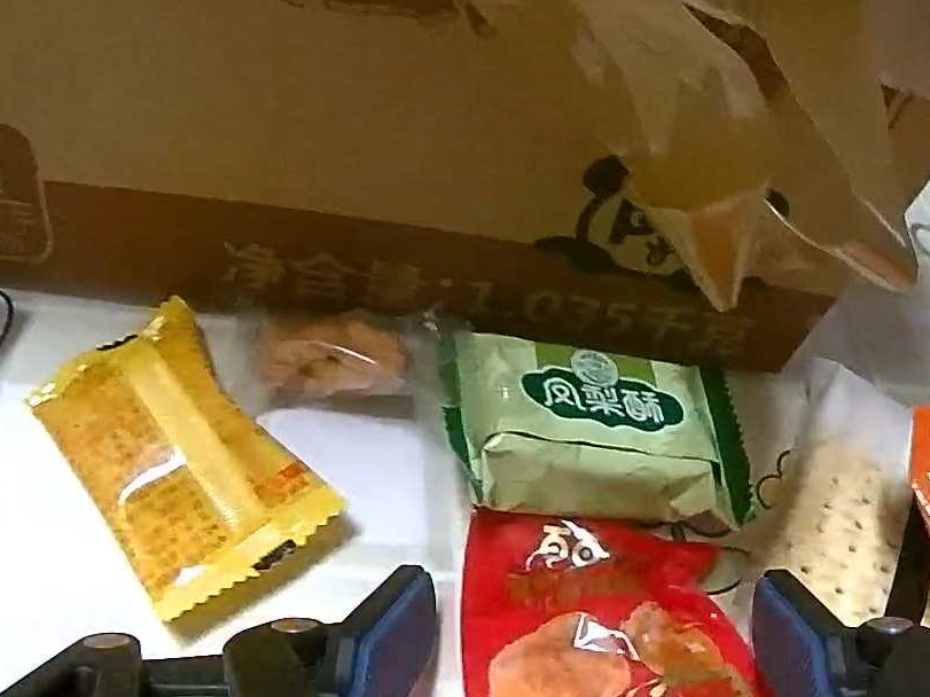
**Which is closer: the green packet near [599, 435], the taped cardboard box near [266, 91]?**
Of the green packet near [599, 435] and the taped cardboard box near [266, 91], the one in front from the camera's view is the taped cardboard box.

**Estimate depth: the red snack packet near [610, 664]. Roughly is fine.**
From where the picture was taken, the red snack packet near [610, 664] is about 6 inches away.

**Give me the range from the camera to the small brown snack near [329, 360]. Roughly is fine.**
The camera is separated from the small brown snack near [329, 360] by 7 inches.

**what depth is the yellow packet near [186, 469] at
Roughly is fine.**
The camera's distance to the yellow packet near [186, 469] comes out to 6 inches.

